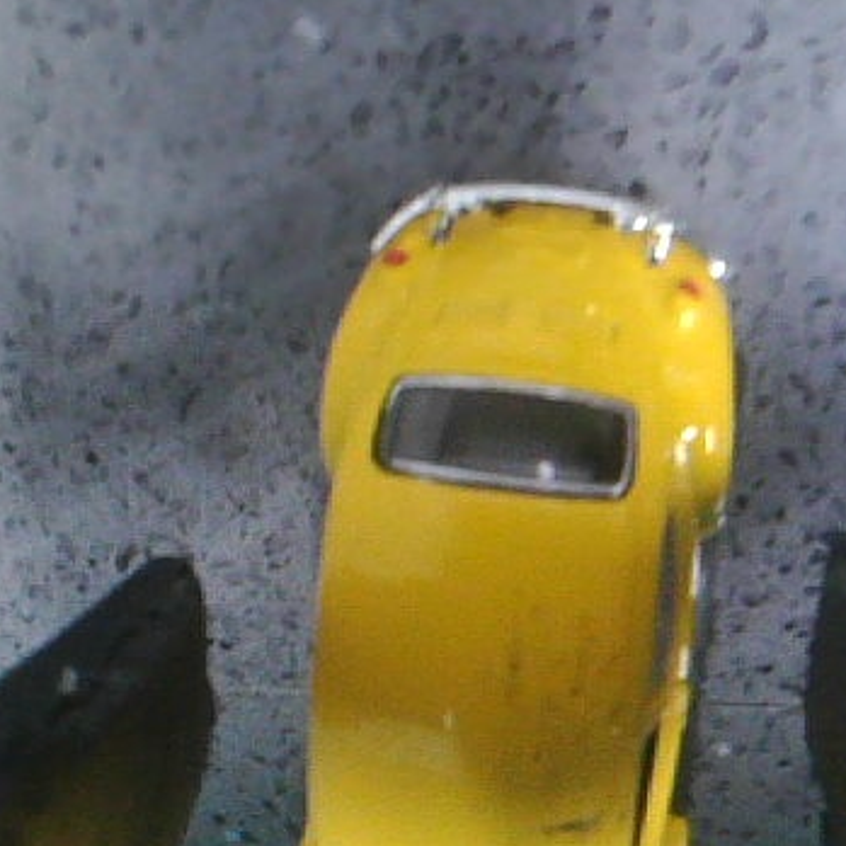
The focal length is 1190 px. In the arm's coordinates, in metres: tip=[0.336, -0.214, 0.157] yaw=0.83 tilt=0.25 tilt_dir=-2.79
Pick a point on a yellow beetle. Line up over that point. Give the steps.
Yellow beetle: at (527, 418)
Going straight down, the gripper lands at: (494, 696)
Error right in the picture ≈ 0.001 m
Error up in the picture ≈ 0.028 m
Picture right, in the arm's axes = (cos(yaw), sin(yaw)) = (cos(0.83), sin(0.83)) = (0.675, 0.738)
Picture up, in the arm's axes = (-sin(yaw), cos(yaw)) = (-0.738, 0.675)
Move = error right * picture right + error up * picture up = 0.001 * (0.675, 0.738) + 0.028 * (-0.738, 0.675) = (-0.020, 0.020) m
Goal = tip + move = (0.336, -0.214) + (-0.020, 0.020) = (0.316, -0.194) m
Distance to move = sqrt((-0.020)^2 + 0.020^2) = 0.028 m
Already lined up (within 0.02 m)? 0.028 >= 0.02, so no
